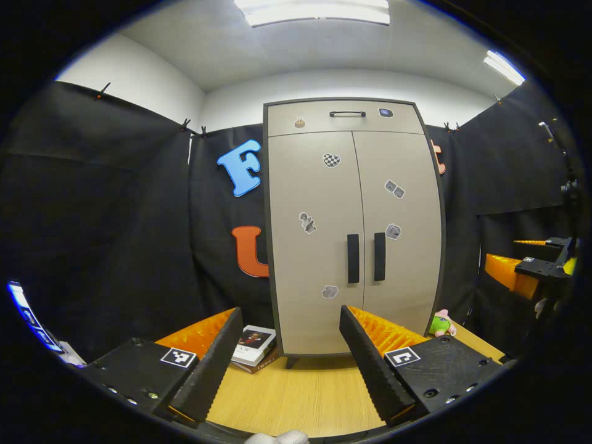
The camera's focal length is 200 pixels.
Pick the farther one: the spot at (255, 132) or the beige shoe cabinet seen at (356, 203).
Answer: spot at (255, 132)
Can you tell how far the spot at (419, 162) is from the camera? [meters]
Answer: 0.493
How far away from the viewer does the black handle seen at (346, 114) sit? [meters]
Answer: 0.516
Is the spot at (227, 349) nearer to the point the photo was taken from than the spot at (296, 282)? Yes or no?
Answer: yes
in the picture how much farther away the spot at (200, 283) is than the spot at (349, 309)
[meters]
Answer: 0.860
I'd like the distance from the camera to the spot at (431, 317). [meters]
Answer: 0.473
